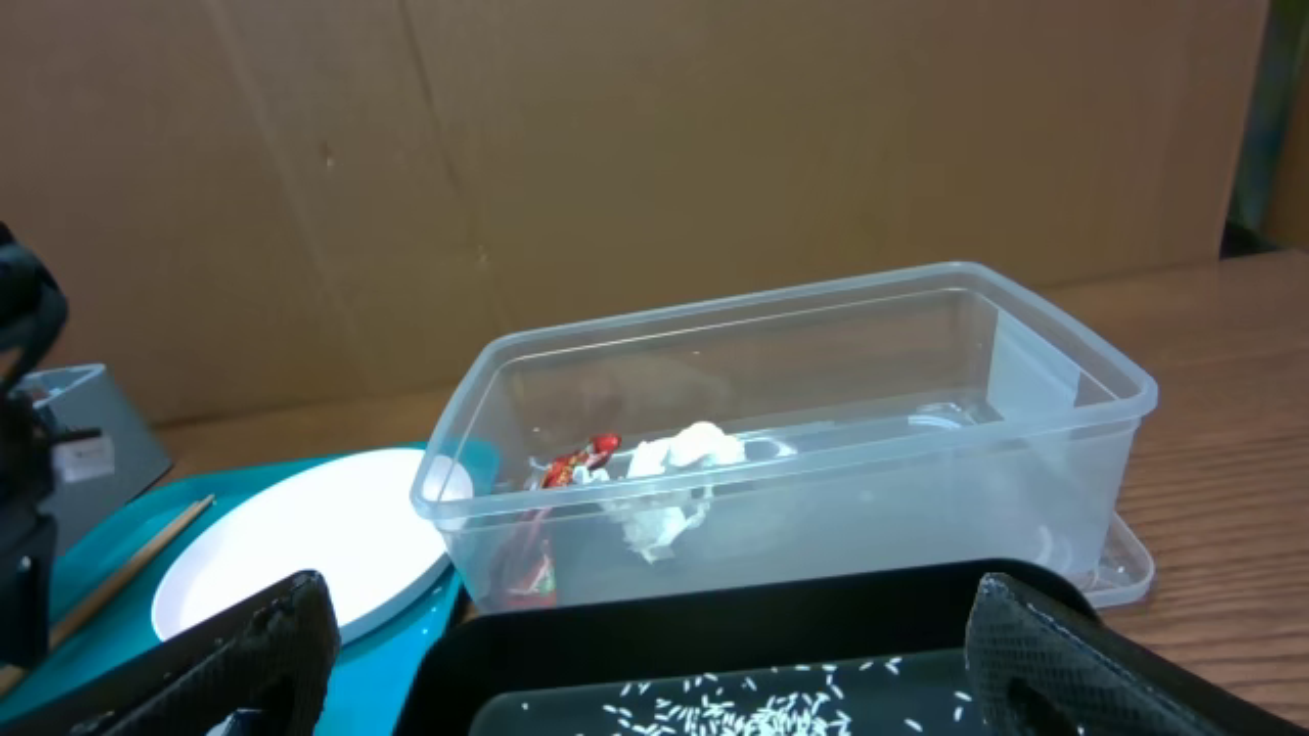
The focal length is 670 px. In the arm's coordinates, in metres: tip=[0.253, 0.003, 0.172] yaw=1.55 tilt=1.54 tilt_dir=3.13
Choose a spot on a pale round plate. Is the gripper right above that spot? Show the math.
Pale round plate: at (334, 522)
Where the gripper would land: below the picture
Gap right in the picture ~ -0.252 m
Gap up in the picture ~ 0.285 m
Picture right, in the arm's axes = (cos(yaw), sin(yaw)) = (cos(1.55), sin(1.55)) = (0.021, 1.000)
Picture up, in the arm's axes = (-sin(yaw), cos(yaw)) = (-1.000, 0.021)
Move = gap right * picture right + gap up * picture up = -0.252 * (0.021, 1.000) + 0.285 * (-1.000, 0.021) = (-0.290, -0.246) m
New position = tip + move = (0.253, 0.003) + (-0.290, -0.246) = (-0.037, -0.243) m
Distance to move = sqrt((-0.290)**2 + (-0.246)**2) = 0.380 m
Lined up (within 0.02 m)? 0.380 >= 0.02, so no
